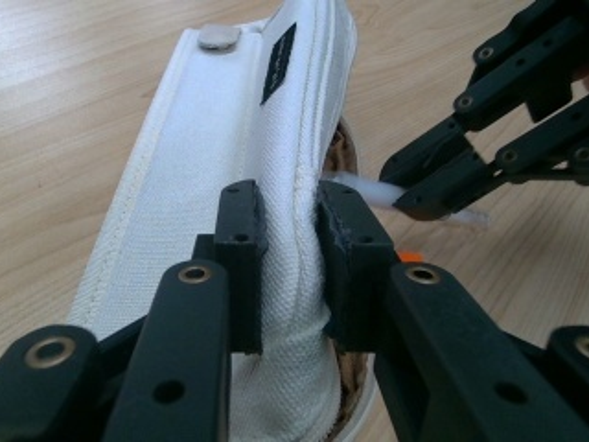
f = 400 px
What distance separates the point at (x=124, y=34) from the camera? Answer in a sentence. That's 26.8 centimetres.
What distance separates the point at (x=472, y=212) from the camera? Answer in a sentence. That's 23.3 centimetres.
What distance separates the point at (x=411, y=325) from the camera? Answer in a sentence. That's 6.7 centimetres.
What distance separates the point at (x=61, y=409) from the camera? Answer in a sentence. That's 4.8 centimetres.
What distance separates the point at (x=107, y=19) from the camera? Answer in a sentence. That's 27.4 centimetres.
